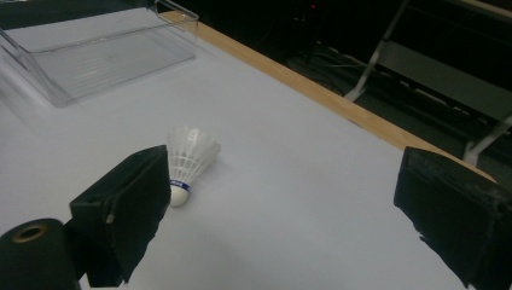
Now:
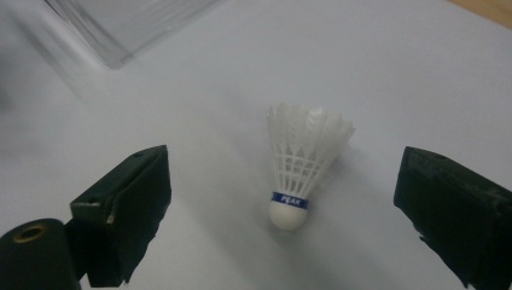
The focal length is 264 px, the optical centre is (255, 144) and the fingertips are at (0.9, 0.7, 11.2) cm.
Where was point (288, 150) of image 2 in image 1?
[176, 153]
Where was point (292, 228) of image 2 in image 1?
[178, 204]
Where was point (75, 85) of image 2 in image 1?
[23, 115]
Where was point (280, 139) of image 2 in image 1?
[173, 147]
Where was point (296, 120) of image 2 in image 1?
[182, 134]
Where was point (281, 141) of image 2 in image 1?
[173, 148]
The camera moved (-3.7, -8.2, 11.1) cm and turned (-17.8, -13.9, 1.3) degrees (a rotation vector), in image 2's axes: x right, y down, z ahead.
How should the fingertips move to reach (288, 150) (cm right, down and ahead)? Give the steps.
Match in image 1: (176, 153)
Lens distortion: small
Corrected for the turn = (176, 153) rotated by (17.8, 13.9, -1.3) degrees = (240, 71)
Disparity in y = 71 - 150 = -79 px
Pixels from centre = 71 - 144 = -73 px
Depth = (focal length · move down - pixels from centre · move ahead) / disparity = (264 · (-8.2) - (-73) · 11.1) / (-79) = (-2164.8 - (-810.3)) / (-79) = -1354.5 / (-79) = 17.1 cm
Right of the camera = (x - centre x) · depth / focal length = (288 - 255) · 17.1 / 264 = 2.1 cm
Down from the camera = (y - centre y) · depth / focal length = (150 - 144) · 17.1 / 264 = 0.4 cm
From the fingertips = (right, down, depth) - fingertips = (2.1, 0.4, 17.1) - (0.9, 0.7, 11.2) = (1.2, -0.3, 5.9) cm
Between the fingers? no
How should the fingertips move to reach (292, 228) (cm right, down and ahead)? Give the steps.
Match in image 1: (178, 204)
Lens distortion: small
Corrected for the turn = (178, 204) rotated by (17.8, 13.9, -1.3) degrees = (246, 121)
Disparity in y = 121 - 228 = -107 px
Pixels from centre = 121 - 144 = -23 px
Depth = (focal length · move down - pixels from centre · move ahead) / disparity = (264 · (-8.2) - (-23) · 11.1) / (-107) = (-2164.8 - (-255.3)) / (-107) = -1909.5 / (-107) = 17.8 cm
Right of the camera = (x - centre x) · depth / focal length = (292 - 255) · 17.8 / 264 = 2.5 cm
Down from the camera = (y - centre y) · depth / focal length = (228 - 144) · 17.8 / 264 = 5.7 cm
From the fingertips = (right, down, depth) - fingertips = (2.5, 5.7, 17.8) - (0.9, 0.7, 11.2) = (1.6, 5.0, 6.6) cm
Between the fingers? no
